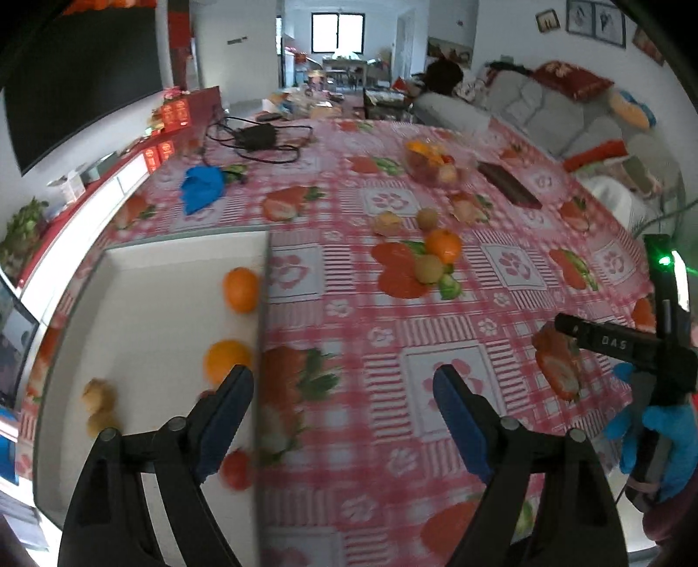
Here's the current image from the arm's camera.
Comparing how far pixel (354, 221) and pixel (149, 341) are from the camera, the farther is pixel (354, 221).
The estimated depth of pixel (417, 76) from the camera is 78.7 inches.
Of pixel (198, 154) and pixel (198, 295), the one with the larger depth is pixel (198, 154).
